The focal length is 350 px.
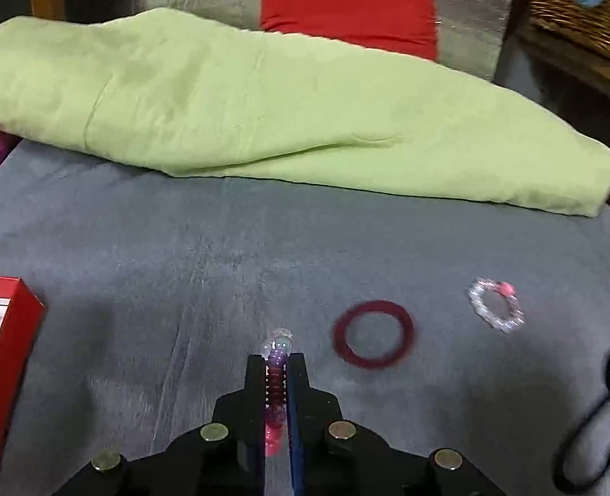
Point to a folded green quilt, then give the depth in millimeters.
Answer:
[247,114], 295 millimeters

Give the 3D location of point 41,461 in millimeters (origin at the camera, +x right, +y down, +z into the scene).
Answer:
(-138, 112, 116)

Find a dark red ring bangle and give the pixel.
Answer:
[373,335]

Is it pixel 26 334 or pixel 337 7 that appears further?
pixel 337 7

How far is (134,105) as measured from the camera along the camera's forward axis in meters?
0.266

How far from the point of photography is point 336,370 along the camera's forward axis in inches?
7.19

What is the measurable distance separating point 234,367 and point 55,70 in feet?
1.050

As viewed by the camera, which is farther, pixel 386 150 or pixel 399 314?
pixel 386 150

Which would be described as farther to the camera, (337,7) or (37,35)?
(337,7)

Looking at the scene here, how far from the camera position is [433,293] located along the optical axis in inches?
9.10

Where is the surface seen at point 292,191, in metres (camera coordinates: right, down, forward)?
(-0.011, -0.050, 0.305)

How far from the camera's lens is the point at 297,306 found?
0.698 ft

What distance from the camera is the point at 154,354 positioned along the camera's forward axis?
17.9cm

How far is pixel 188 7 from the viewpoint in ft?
2.262

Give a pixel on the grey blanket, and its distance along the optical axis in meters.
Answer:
(169, 272), 0.223 meters

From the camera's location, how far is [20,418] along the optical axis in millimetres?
130

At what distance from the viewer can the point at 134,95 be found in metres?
0.267

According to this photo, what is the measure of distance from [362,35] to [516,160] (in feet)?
1.639

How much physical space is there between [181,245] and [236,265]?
4.7 centimetres

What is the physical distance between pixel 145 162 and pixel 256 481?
298 mm
